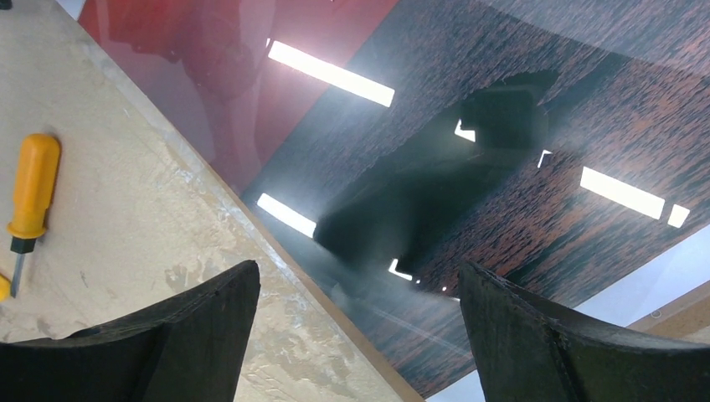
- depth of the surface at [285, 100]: 16.5 cm
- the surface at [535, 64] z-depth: 13.0 cm
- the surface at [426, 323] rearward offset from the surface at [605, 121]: 4.2 cm
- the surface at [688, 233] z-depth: 12.5 cm
